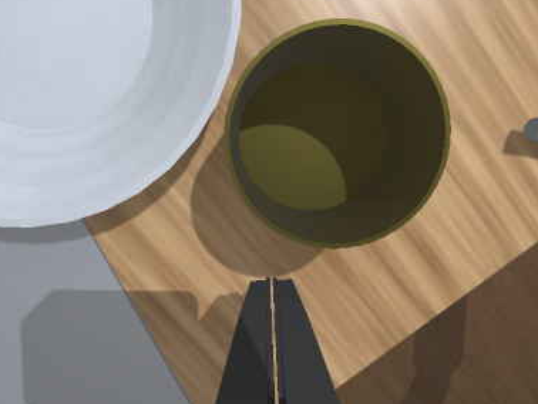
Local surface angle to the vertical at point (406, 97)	0°
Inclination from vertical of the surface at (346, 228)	0°
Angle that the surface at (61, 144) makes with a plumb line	64°
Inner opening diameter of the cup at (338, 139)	0.06 m
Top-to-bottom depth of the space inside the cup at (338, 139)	0.04 m
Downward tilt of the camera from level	79°
